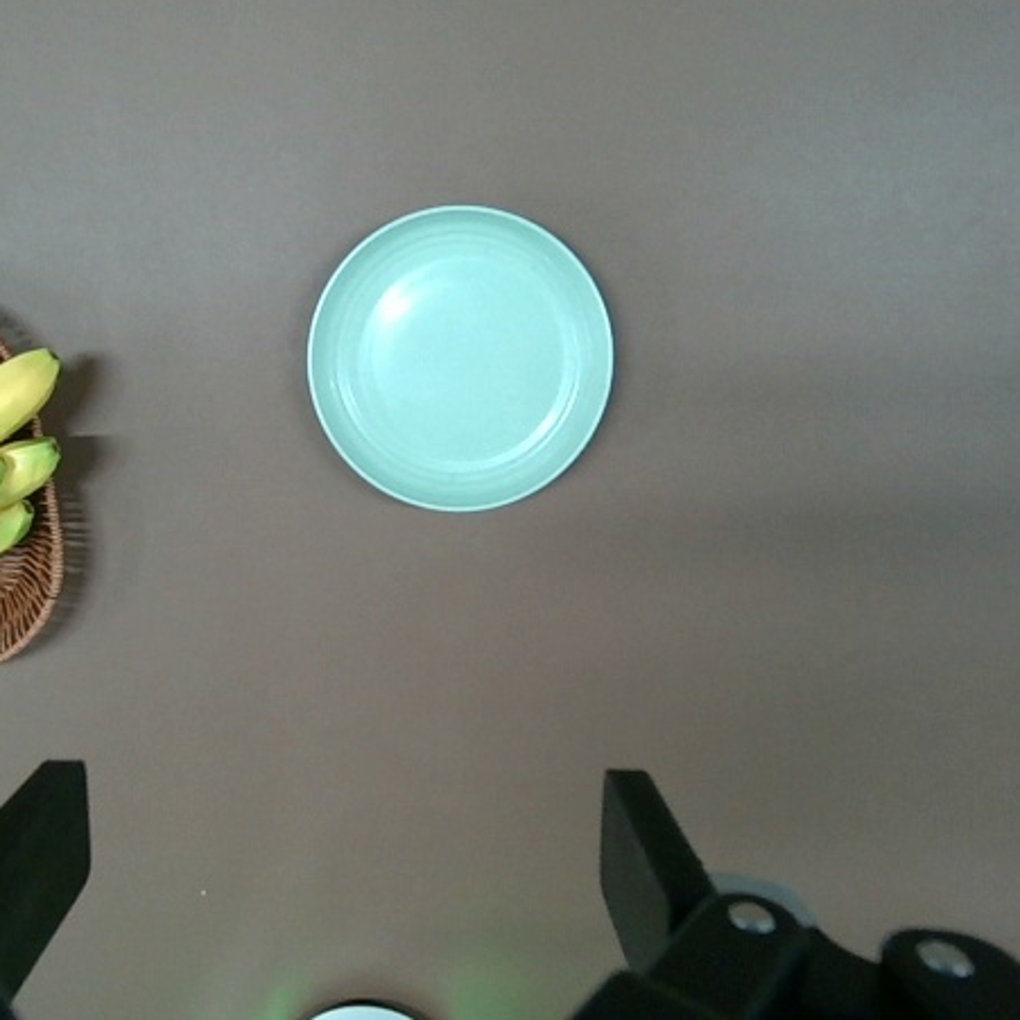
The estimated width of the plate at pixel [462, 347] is 7.8 inches.
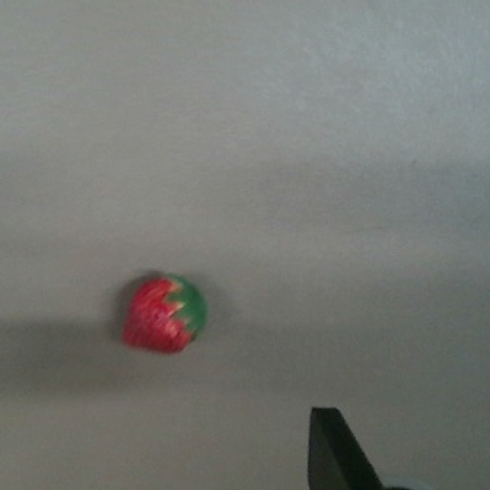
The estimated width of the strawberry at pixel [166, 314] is 1.2 inches.
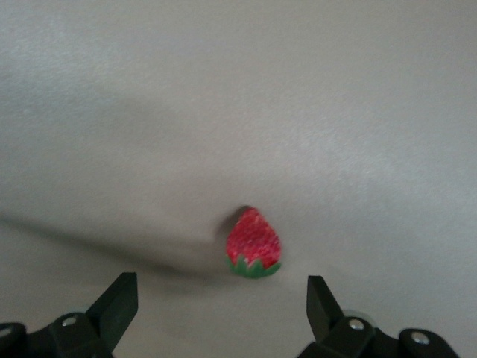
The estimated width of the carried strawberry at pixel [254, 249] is 1.1 inches.
